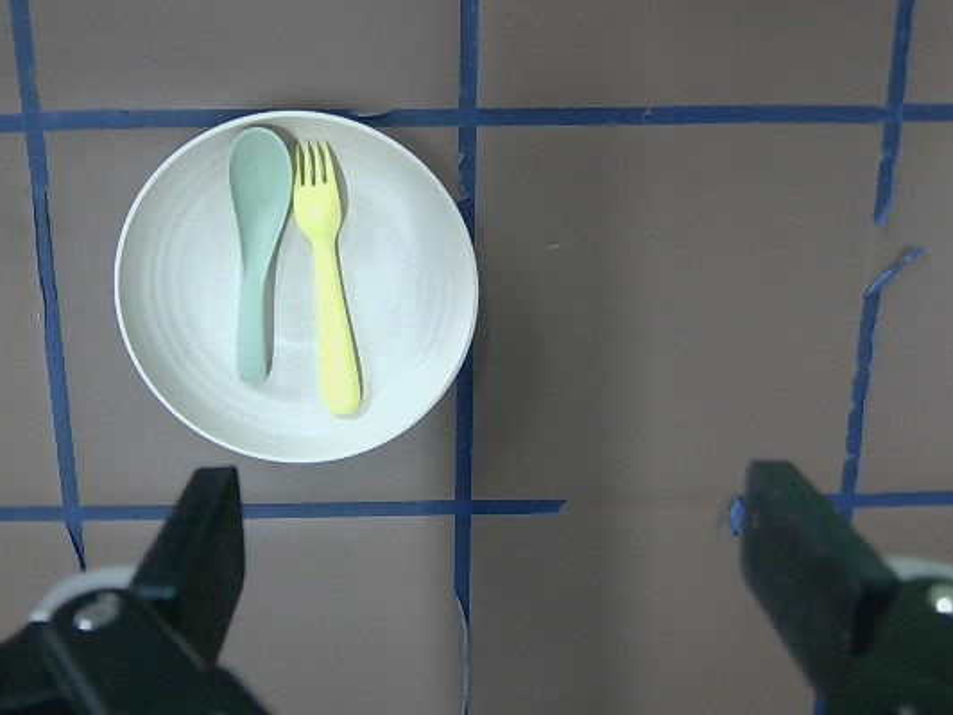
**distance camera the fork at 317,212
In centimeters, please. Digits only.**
45.4

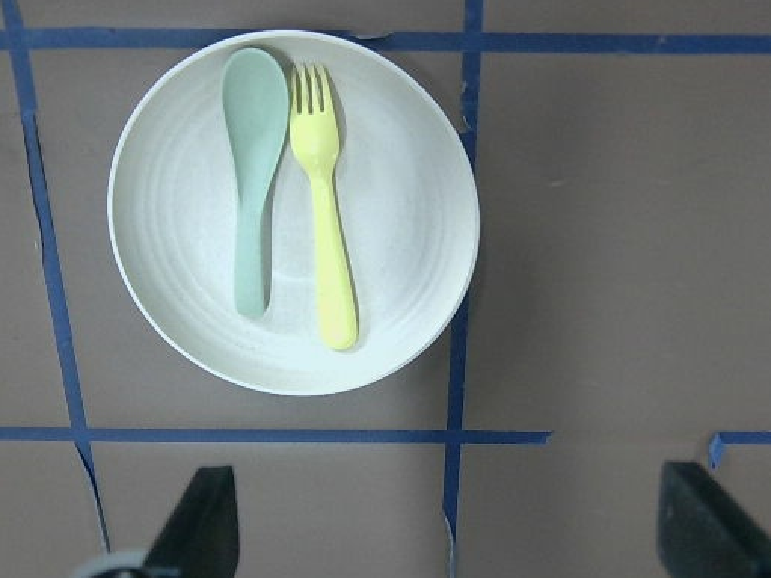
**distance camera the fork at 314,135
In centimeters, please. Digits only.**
36.5

